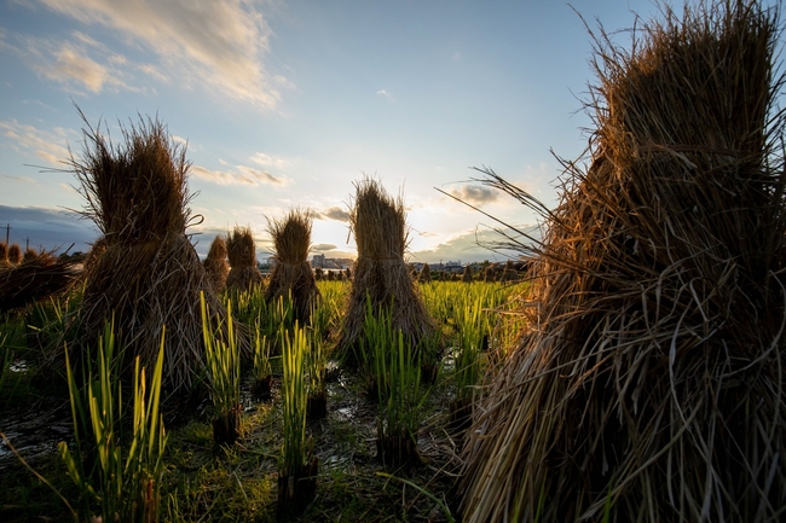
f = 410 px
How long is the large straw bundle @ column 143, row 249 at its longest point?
0.98 m.
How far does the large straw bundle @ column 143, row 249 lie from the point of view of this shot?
1.56 m.
